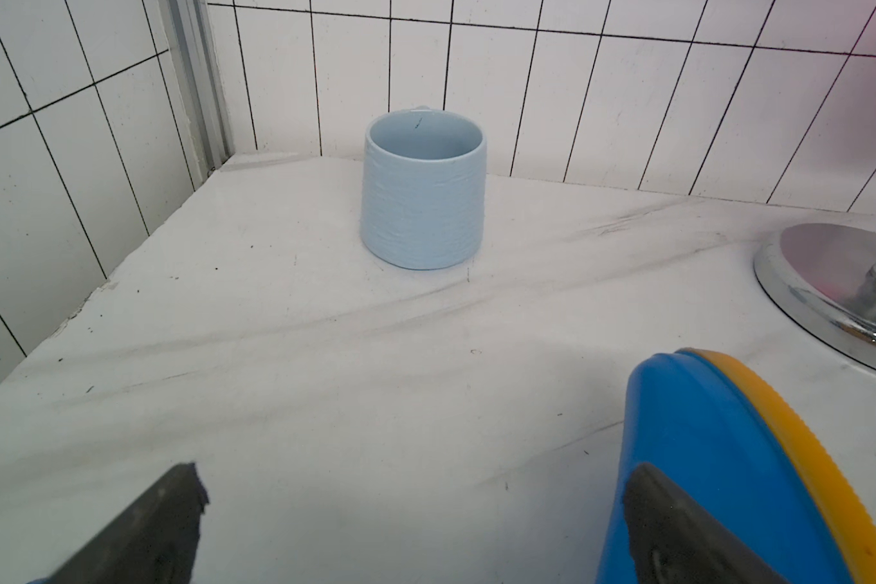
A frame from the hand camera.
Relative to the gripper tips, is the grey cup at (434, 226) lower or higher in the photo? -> higher
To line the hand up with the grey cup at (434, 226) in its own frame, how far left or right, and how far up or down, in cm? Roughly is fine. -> right: 3 centimetres, down: 5 centimetres
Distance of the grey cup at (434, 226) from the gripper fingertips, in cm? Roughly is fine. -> 23 centimetres
